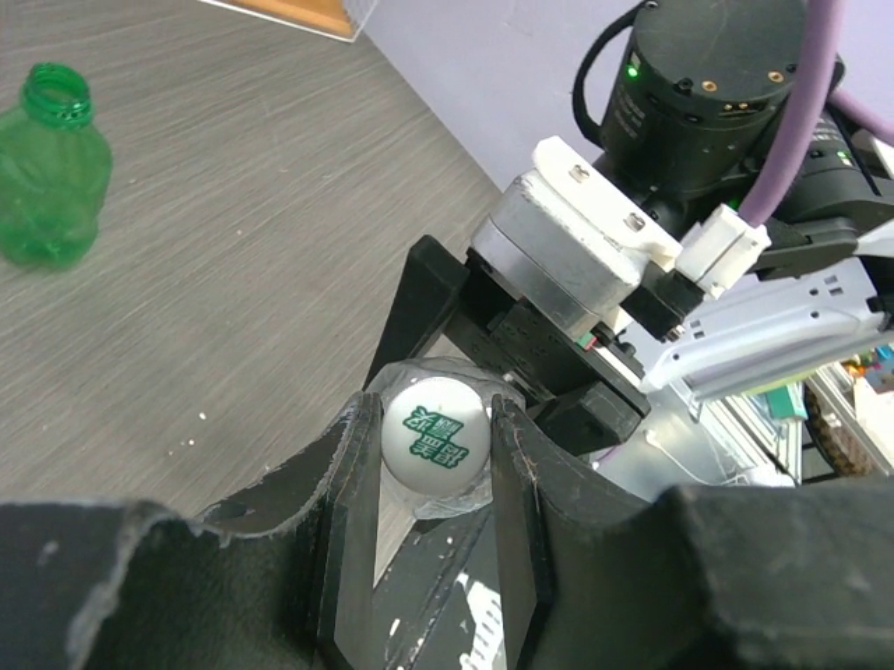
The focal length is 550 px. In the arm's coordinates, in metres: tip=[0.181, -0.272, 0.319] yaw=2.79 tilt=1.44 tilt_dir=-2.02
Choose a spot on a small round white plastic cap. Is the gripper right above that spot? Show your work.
Small round white plastic cap: at (436, 425)
Spot straight below the gripper: (176, 557)
Offset right in the picture ~ -0.010 m, ignoring height (the point only appears right of the landing spot because of the viewpoint)
Offset up in the picture ~ -0.013 m, ignoring height (the point only appears above the landing spot because of the viewpoint)
Picture right, in the arm's axes = (cos(yaw), sin(yaw)) = (cos(2.79), sin(2.79)) = (-0.939, 0.344)
Picture up, in the arm's axes = (-sin(yaw), cos(yaw)) = (-0.344, -0.939)
Move = offset right * picture right + offset up * picture up = -0.010 * (-0.939, 0.344) + (-0.013) * (-0.344, -0.939) = (0.014, 0.009) m
Target = tip + move = (0.181, -0.272) + (0.014, 0.009) = (0.195, -0.263) m
Distance to move = sqrt(0.014**2 + 0.009**2) = 0.017 m
Lined up (within 0.02 m)? 0.017 < 0.02, so yes
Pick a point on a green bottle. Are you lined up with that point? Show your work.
Green bottle: at (53, 154)
Spot straight below the gripper: (176, 557)
Offset right in the picture ~ -0.133 m
Offset up in the picture ~ 0.179 m
Picture right, in the arm's axes = (cos(yaw), sin(yaw)) = (cos(2.79), sin(2.79)) = (-0.939, 0.344)
Picture up, in the arm's axes = (-sin(yaw), cos(yaw)) = (-0.344, -0.939)
Move = offset right * picture right + offset up * picture up = -0.133 * (-0.939, 0.344) + 0.179 * (-0.344, -0.939) = (0.063, -0.214) m
Target = tip + move = (0.181, -0.272) + (0.063, -0.214) = (0.244, -0.486) m
Distance to move = sqrt(0.063**2 + (-0.214)**2) = 0.223 m
Lined up (within 0.02 m)? 0.223 >= 0.02, so no
